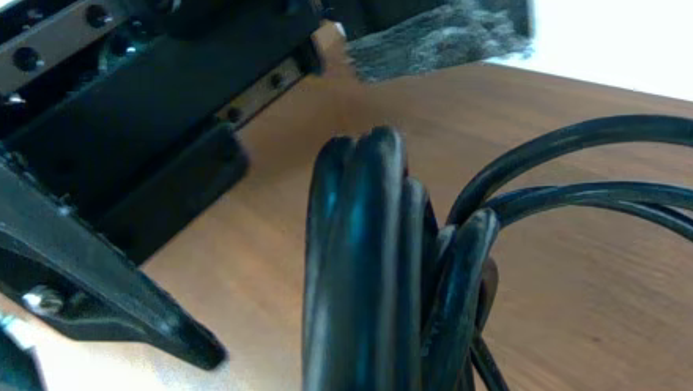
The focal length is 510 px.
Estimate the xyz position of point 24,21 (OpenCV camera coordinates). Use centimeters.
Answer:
(-7.7, -4.2, 12.9)

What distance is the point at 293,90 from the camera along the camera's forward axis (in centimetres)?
105.6

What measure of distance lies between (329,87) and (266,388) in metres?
0.606

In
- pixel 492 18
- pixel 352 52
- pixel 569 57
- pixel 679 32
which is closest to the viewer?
pixel 492 18

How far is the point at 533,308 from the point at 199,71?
43.9cm

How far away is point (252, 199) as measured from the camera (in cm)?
84.7

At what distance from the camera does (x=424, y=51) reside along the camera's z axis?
5.66 inches

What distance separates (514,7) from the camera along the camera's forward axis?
0.113m

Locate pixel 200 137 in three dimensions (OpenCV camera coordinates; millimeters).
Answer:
(-42, -17, 153)

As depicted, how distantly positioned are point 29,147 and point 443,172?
59.8 centimetres

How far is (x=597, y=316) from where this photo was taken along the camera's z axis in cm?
46.2

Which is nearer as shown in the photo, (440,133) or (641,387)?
(641,387)

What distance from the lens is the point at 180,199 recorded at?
152mm

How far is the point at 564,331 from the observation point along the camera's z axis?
1.525ft

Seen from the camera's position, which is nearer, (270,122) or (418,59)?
(418,59)

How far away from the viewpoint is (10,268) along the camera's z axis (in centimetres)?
11.5

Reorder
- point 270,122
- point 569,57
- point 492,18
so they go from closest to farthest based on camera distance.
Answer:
1. point 492,18
2. point 569,57
3. point 270,122

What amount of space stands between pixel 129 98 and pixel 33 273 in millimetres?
51

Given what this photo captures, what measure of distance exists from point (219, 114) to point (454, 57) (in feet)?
0.236

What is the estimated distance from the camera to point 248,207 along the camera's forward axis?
835 millimetres

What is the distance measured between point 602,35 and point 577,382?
42.9cm

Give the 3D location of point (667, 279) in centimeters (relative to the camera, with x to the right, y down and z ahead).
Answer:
(30.0, 7.9, 45.6)

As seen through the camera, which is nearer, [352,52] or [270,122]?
[352,52]
